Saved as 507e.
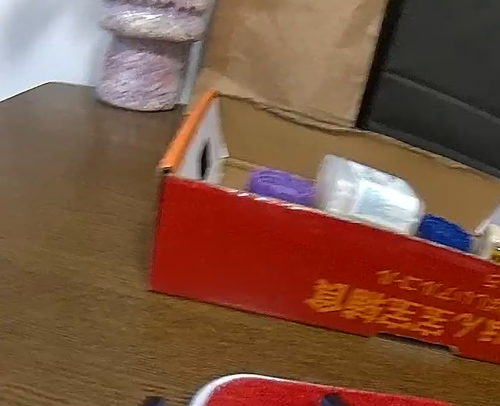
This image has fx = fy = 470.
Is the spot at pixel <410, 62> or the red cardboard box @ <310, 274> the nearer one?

The red cardboard box @ <310, 274>.

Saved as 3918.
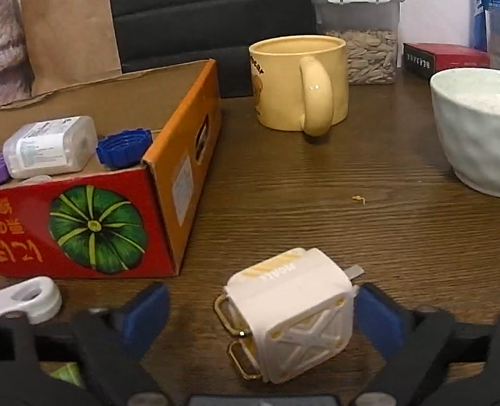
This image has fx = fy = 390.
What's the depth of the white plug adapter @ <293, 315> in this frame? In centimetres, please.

13.3 centimetres.

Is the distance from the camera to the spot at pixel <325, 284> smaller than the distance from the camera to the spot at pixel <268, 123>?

Yes.

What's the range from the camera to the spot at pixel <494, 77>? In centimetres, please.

26.5 centimetres.

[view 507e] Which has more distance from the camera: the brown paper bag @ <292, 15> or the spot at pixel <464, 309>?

The brown paper bag @ <292, 15>.

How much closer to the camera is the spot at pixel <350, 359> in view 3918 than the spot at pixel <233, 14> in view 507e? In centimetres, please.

41.8 centimetres.

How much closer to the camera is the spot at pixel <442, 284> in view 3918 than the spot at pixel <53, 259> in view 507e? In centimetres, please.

7.7 centimetres.

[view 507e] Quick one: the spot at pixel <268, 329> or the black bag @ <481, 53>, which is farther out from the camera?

The black bag @ <481, 53>.

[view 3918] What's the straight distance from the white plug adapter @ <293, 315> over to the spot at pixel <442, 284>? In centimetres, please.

9.6 centimetres.

